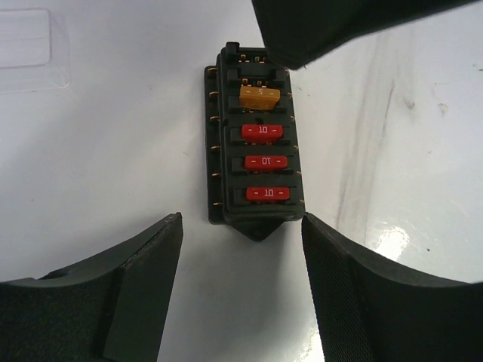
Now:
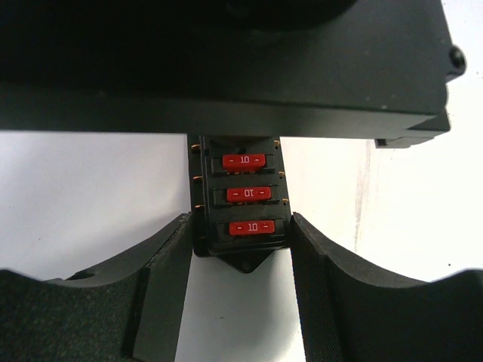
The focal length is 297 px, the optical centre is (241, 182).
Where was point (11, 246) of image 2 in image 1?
[18, 198]
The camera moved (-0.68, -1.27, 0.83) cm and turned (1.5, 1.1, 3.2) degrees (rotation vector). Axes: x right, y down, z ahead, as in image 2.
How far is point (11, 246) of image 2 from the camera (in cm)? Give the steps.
Same point in image 1: (18, 198)
Lens distortion: small
With the camera's turn undone = (18, 198) rotated by (-1.5, -1.1, -3.2) degrees = (10, 219)
Shift in y = 219 − 246 = -27 px
Pixels from centre = 219 − 182 = 37 px
Depth = (focal length × move down − pixels from centre × move ahead) / shift = (297 × (-1.27) − 37 × 0.83) / (-27) = (-377.19 − 30.71) / (-27) = -407.9 / (-27) = 15.1 cm
